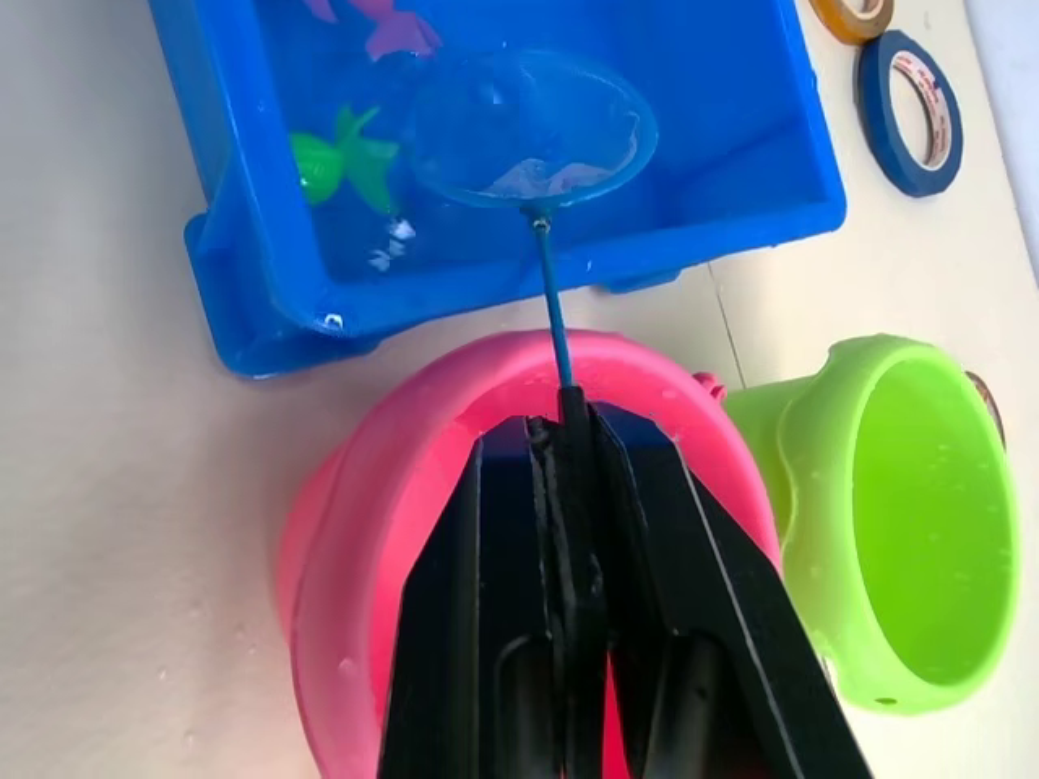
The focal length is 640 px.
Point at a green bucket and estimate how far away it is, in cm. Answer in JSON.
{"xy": [914, 534], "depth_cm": 23.4}
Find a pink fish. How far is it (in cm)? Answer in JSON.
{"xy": [401, 31], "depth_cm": 21.0}
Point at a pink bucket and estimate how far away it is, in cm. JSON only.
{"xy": [362, 520], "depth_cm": 11.2}
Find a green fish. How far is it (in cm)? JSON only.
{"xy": [362, 161], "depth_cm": 19.9}
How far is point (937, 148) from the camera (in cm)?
43.6
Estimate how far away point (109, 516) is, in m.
0.162
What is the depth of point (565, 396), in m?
0.098
